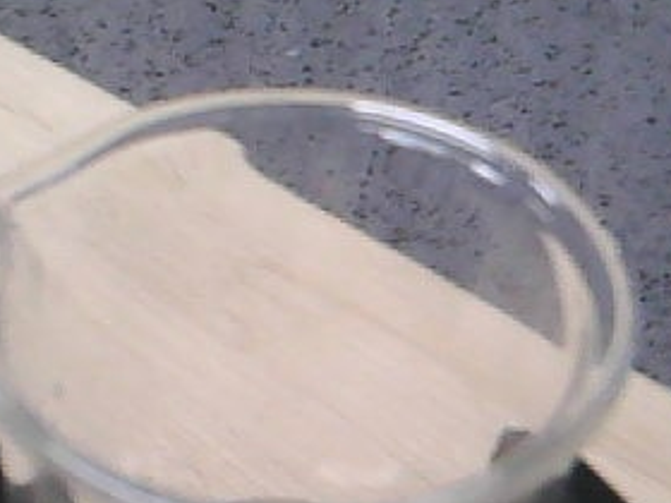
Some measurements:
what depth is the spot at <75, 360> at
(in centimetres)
About 15.8 centimetres from the camera.
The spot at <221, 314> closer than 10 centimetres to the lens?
no
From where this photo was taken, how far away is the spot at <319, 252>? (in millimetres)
I'd say 183 millimetres.
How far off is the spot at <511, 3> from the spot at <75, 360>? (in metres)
Just about 0.177 metres.
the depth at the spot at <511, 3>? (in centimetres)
Roughly 29.6 centimetres.
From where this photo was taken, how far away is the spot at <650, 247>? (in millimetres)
Roughly 235 millimetres.
